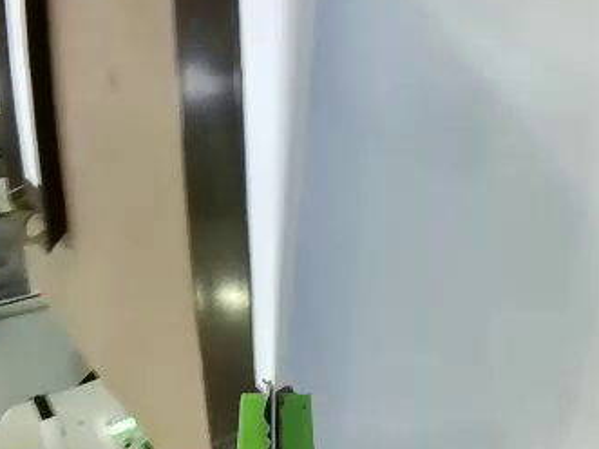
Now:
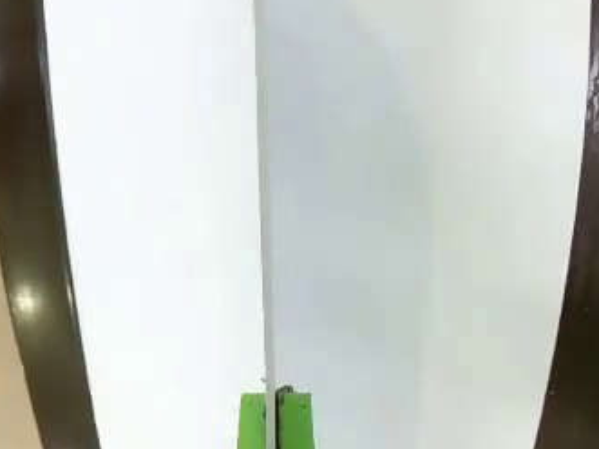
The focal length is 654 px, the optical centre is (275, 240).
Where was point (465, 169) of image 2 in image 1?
[583, 58]
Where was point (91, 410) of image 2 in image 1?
[253, 336]
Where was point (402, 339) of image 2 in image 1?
[527, 241]
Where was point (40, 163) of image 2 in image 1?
[230, 91]
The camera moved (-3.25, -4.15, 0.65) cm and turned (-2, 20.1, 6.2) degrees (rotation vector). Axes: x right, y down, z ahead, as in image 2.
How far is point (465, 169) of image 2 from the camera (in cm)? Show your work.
Same point in image 1: (583, 58)
Lens distortion: too large to triangulate
Depth by eye: about 16.7 cm
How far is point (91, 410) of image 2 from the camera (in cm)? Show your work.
Same point in image 1: (253, 336)
Lens distortion: too large to triangulate
Depth by eye: about 33.1 cm
